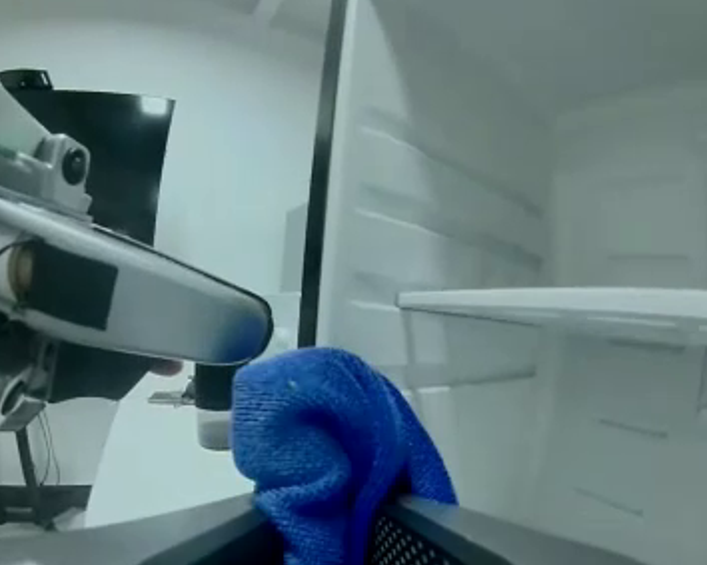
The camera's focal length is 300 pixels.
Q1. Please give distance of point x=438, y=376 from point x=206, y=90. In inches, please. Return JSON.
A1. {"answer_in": 73.1}

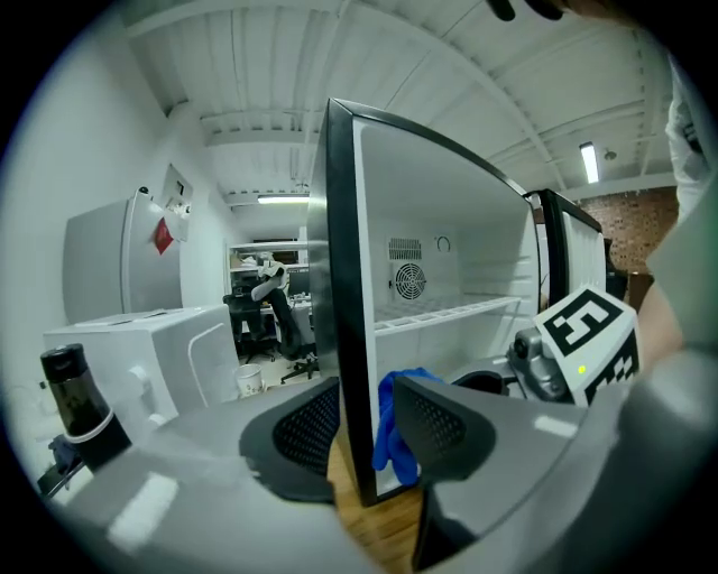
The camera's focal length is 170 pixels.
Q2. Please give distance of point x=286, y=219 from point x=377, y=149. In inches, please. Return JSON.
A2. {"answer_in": 160.1}

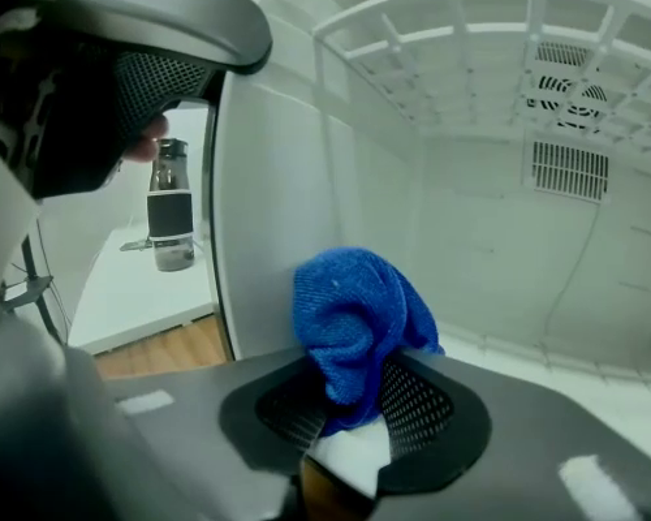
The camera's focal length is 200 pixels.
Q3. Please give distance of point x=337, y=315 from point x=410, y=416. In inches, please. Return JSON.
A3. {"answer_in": 2.3}

